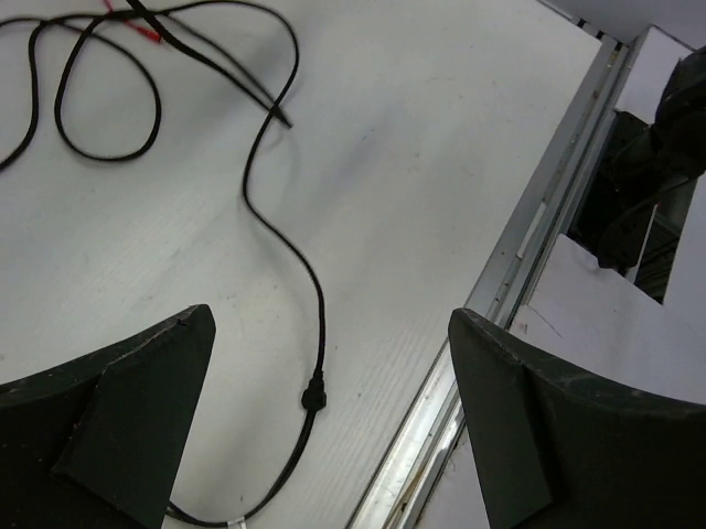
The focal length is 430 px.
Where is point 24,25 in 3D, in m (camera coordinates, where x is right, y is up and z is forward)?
(-0.280, 0.213, 0.376)

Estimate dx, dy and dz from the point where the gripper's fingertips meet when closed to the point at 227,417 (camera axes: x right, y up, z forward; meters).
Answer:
(-0.074, -0.084, 0.142)

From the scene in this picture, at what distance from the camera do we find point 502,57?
49.9 cm

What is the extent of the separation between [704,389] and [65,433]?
1.603 feet

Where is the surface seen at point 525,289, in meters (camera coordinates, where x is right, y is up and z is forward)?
(0.161, -0.018, 0.385)

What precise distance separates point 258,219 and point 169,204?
2.78 inches

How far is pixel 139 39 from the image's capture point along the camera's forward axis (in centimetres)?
39.7

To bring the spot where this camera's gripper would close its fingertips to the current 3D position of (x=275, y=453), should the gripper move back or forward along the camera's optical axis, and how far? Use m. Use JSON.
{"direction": "forward", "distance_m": 0.139}

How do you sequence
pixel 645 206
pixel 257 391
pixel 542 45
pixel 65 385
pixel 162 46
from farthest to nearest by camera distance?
pixel 542 45 > pixel 645 206 > pixel 162 46 > pixel 257 391 > pixel 65 385

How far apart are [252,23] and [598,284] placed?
16.68 inches

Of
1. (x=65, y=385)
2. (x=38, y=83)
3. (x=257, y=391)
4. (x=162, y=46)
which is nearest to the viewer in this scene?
(x=65, y=385)

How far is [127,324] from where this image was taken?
0.985 ft

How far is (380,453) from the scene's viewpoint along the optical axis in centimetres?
30.3

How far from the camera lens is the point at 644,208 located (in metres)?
0.444

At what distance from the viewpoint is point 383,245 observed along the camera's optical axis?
0.368 meters

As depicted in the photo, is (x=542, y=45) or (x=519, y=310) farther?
(x=542, y=45)

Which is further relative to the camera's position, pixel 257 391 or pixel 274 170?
pixel 274 170

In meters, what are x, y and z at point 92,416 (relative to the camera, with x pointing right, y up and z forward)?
(-0.048, -0.028, 0.081)

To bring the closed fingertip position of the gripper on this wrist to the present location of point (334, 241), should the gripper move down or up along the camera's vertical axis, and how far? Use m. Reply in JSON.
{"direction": "up", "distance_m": 0.039}

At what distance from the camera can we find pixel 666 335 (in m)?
0.399

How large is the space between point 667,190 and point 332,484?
0.413 meters

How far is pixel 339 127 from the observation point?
0.407 m

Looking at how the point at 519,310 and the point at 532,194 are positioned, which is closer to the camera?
the point at 519,310

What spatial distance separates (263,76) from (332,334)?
0.844 ft

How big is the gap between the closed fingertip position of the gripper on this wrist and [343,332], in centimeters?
18.5

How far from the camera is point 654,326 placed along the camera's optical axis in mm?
398

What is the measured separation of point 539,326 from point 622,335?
0.279 feet
